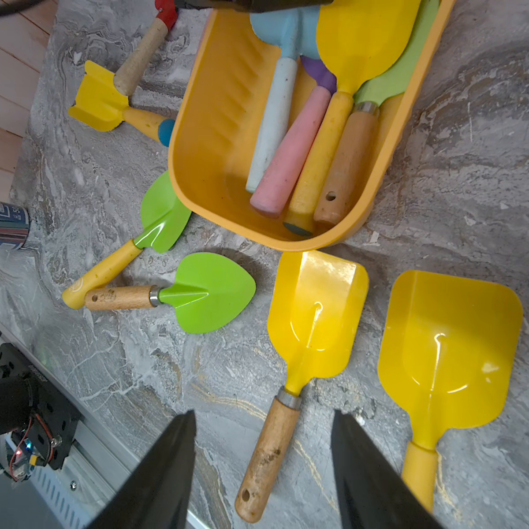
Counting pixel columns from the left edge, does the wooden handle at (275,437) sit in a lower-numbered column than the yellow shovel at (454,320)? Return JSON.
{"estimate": "yes"}
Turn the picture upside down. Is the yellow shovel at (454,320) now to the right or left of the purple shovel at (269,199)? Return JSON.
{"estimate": "left"}
